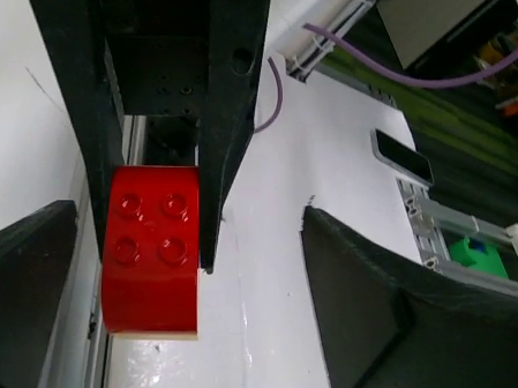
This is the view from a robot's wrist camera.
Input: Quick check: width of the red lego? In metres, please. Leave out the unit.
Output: 0.031
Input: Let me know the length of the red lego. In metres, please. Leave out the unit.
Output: 0.058
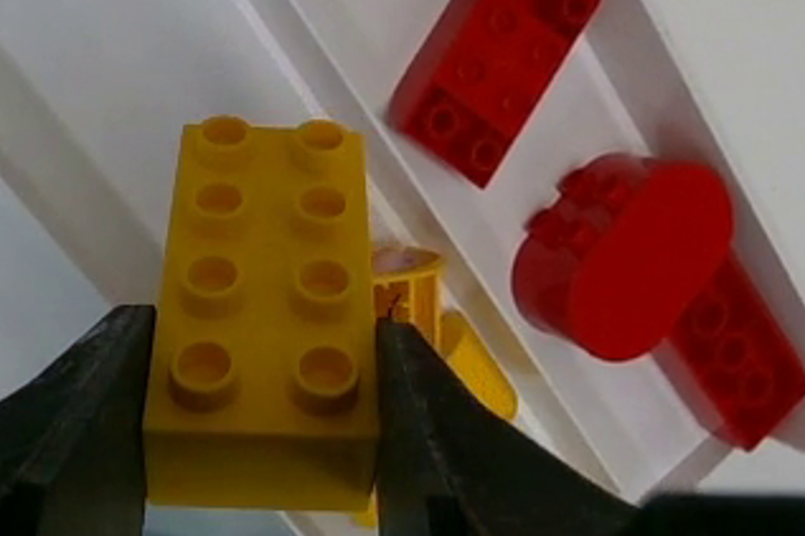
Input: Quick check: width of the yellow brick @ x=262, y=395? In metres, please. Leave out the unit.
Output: 0.030
